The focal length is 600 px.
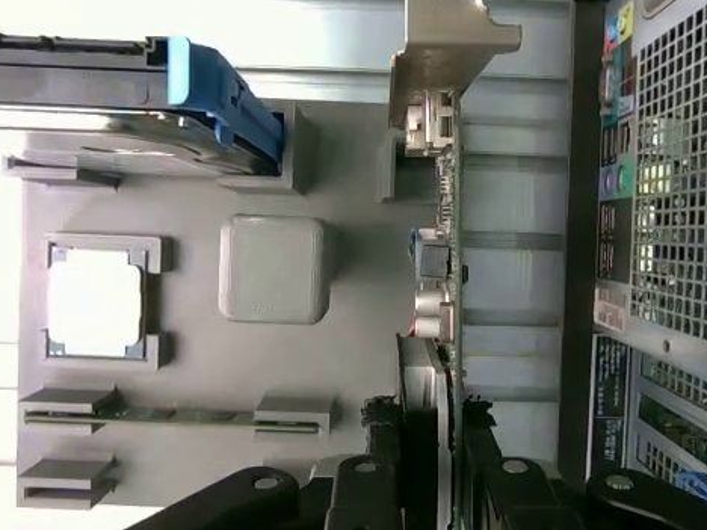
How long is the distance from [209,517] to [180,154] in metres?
0.136

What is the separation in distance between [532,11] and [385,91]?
85 millimetres

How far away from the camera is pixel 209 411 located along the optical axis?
30.5 cm

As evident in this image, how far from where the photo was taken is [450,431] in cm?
13.9

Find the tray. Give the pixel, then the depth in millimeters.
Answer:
[305, 379], 305 millimeters

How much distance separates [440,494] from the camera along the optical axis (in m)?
0.134

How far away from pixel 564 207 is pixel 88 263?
0.235 meters

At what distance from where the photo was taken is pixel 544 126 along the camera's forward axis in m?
0.296

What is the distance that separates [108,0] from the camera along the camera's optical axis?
30.8 cm

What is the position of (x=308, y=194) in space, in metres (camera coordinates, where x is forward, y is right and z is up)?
(0.301, -0.022, 0.036)

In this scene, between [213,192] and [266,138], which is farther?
[213,192]

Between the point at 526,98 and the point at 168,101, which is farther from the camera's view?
the point at 526,98

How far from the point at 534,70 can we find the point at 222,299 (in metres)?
0.212

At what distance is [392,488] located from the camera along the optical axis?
0.100m

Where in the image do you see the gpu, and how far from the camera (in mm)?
[437,272], 150 mm

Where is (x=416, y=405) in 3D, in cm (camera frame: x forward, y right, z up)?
(14.1, 1.5, -3.3)

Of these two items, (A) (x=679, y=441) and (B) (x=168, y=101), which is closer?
(B) (x=168, y=101)

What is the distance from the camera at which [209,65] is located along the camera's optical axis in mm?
148

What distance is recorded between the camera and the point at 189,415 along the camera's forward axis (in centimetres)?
29.8
